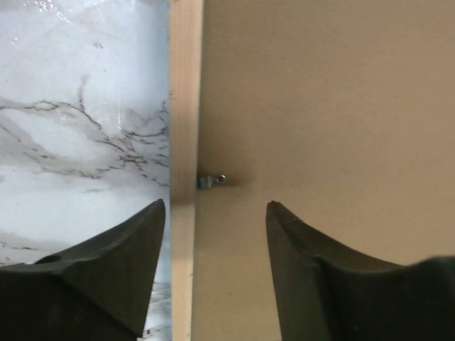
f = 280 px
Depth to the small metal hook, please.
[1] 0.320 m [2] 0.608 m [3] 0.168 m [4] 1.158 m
3

